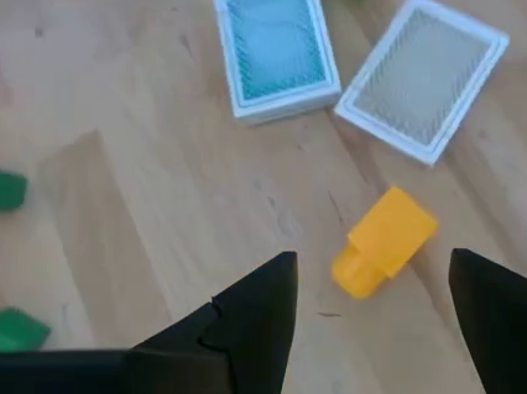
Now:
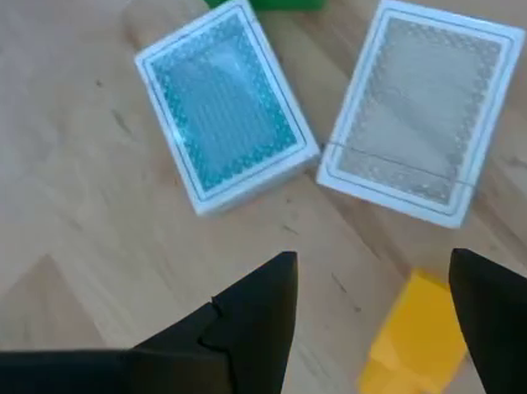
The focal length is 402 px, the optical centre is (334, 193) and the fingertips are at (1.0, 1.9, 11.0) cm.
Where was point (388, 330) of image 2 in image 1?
[363, 225]
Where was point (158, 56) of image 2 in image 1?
out of view
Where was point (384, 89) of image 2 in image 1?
[399, 57]
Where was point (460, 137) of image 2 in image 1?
[448, 100]
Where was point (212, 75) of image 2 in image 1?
[271, 18]
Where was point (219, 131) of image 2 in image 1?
[267, 59]
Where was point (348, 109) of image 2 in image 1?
[370, 64]
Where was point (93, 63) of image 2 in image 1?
out of view
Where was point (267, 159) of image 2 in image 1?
[300, 87]
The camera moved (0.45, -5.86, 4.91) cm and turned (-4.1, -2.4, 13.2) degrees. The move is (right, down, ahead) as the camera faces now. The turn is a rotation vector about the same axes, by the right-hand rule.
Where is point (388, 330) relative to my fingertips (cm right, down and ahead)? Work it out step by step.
Match in image 1: (363, 225)
Lens distortion: small
With the camera's turn undone = (363, 225) rotated by (4.1, 2.4, -13.2) degrees = (383, 187)
Parallax in y = 187 - 330 = -143 px
Pixels from centre = 187 - 193 = -6 px
Depth = (focal length · move down - pixels from centre · move ahead) / parallax = (402 · (-5.86) - (-6) · 4.91) / (-143) = (-2355.72 - (-29.46)) / (-143) = -2326.26 / (-143) = 16.3 cm
Right of the camera = (x - centre x) · depth / focal length = (388 - 334) · 16.3 / 402 = 2.2 cm
Down from the camera = (y - centre y) · depth / focal length = (330 - 193) · 16.3 / 402 = 5.6 cm
Offset = (right, down, depth) - fingertips = (2.2, 5.6, 16.3) - (1.0, 1.9, 11.0) = (1.2, 3.7, 5.3) cm
If I closed now, would that point be between the fingertips? no
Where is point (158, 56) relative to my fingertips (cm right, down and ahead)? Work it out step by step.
Match in image 1: out of view, so can't triangulate
Depth ≈ 19.9 cm
Right of the camera = (x - centre x) · depth / focal length = (158 - 334) · 19.9 / 402 = -8.7 cm
Down from the camera = (y - centre y) · depth / focal length = (56 - 193) · 19.9 / 402 = -6.8 cm
Offset = (right, down, depth) - fingertips = (-8.7, -6.8, 19.9) - (1.0, 1.9, 11.0) = (-9.7, -8.7, 8.9) cm
If I closed now, would that point be between the fingertips? no
